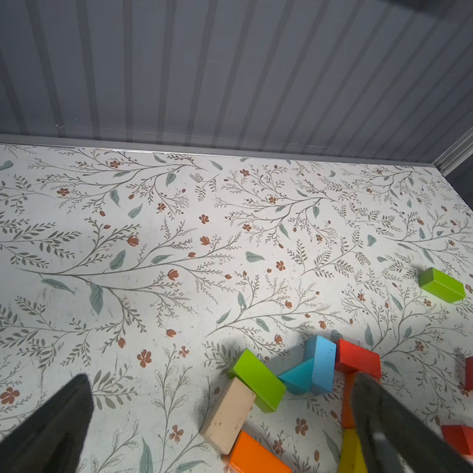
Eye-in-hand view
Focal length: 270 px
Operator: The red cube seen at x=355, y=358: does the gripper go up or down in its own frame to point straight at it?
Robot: Down.
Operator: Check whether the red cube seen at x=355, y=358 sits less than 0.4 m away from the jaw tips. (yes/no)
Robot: Yes.
